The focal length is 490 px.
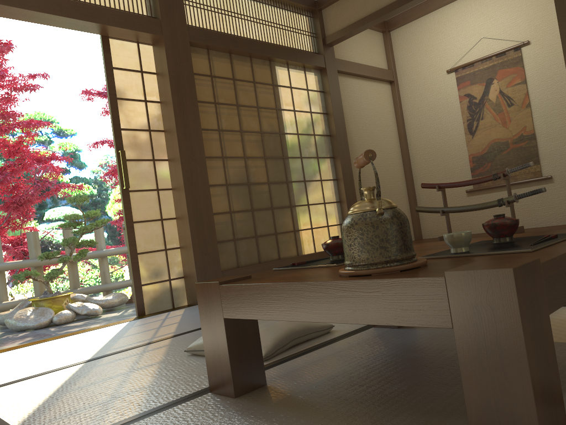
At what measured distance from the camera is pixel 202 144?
13.7 ft

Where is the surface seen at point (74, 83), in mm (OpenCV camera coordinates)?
(-4190, -2598, 9868)

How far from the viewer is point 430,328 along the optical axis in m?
1.97

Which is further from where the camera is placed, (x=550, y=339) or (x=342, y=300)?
(x=342, y=300)

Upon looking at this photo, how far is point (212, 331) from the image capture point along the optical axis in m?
1.52

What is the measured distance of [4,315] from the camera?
5.13m

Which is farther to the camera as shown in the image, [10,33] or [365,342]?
[10,33]

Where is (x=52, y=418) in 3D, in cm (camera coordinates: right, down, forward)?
(-72, 64, 152)

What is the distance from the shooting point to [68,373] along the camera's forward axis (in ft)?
6.98

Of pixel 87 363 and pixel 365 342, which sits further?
pixel 87 363

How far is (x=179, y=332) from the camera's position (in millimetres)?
2734

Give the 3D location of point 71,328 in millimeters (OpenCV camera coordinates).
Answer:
(-1914, 1048, 4437)

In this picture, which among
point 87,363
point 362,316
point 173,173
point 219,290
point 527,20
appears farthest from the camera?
point 527,20

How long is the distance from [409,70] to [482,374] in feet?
19.5

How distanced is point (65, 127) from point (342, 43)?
6314 mm

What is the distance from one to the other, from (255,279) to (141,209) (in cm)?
269

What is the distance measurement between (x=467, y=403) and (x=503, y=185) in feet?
16.8

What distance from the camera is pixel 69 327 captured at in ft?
14.8

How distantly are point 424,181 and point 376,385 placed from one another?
5.21 m

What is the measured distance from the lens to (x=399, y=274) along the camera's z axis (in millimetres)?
1072

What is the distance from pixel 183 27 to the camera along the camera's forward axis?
4.20m

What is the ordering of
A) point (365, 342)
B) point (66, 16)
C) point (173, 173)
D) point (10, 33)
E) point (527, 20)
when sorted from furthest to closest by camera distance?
point (10, 33)
point (527, 20)
point (173, 173)
point (66, 16)
point (365, 342)

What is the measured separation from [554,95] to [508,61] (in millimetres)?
626
